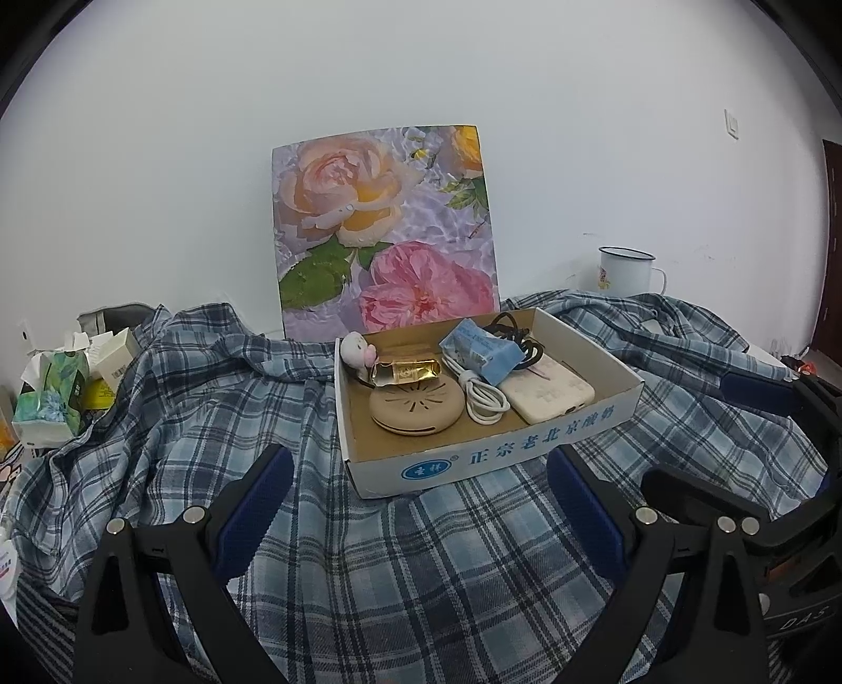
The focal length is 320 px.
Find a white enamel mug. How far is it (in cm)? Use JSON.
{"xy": [624, 269], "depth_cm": 43.9}
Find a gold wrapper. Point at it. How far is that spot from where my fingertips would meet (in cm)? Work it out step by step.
Where the fingertips would meet: pixel (420, 439), depth ≈ 13.1 cm
Gold wrapper: pixel (399, 371), depth ≈ 26.8 cm
Ahead = object depth − fingertip depth = 26.8 − 13.1 = 13.7 cm
Right of the fingertips ≈ -1.8 cm
Down from the fingertips ≈ -2.1 cm
Straight-line distance = √(ahead² + right² + down²) = √(13.7² + (-1.8)² + (-2.1)²) = 14.0 cm
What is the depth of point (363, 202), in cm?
39.3
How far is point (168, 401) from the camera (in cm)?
28.4
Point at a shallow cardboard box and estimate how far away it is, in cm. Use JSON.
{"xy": [384, 464], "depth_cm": 18.2}
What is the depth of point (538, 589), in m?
0.13
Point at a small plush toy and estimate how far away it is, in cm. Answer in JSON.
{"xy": [361, 354], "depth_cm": 29.9}
